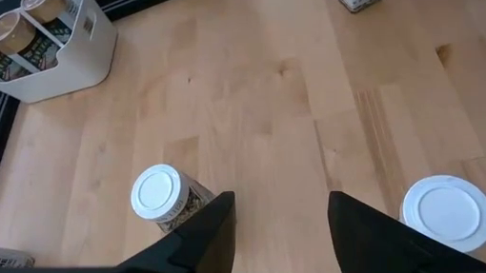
If we only count the gripper's forward direction, how far is the white-lidded jar near [445, 208] from the fingertips? Use a full sentence. Answer: Measured along the approach axis, the fingertips are short of the white-lidded jar near [445, 208] by 5.1cm.
Which way is the white-lidded jar near [445, 208] from the fingertips, left or right, and how far? Use a full sentence. Answer: The lateral shift required before the jaws line up with the white-lidded jar near [445, 208] is 9.5cm right.
